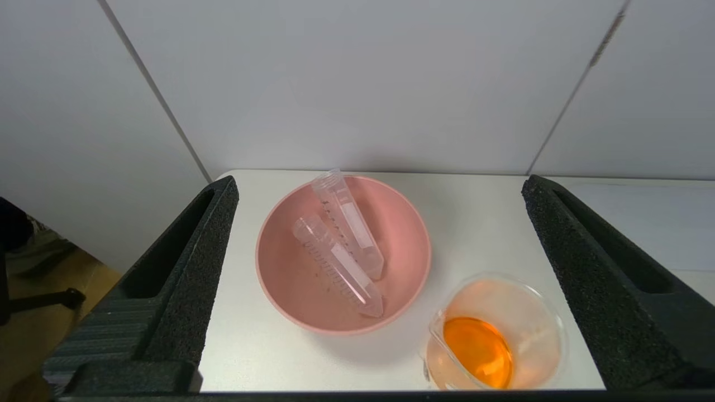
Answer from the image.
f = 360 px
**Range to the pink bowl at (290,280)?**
Approximately 35 cm.

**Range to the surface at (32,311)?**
Approximately 116 cm.

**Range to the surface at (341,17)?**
Approximately 28 cm.

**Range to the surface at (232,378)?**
Approximately 33 cm.

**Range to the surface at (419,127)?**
Approximately 38 cm.

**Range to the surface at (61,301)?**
Approximately 110 cm.

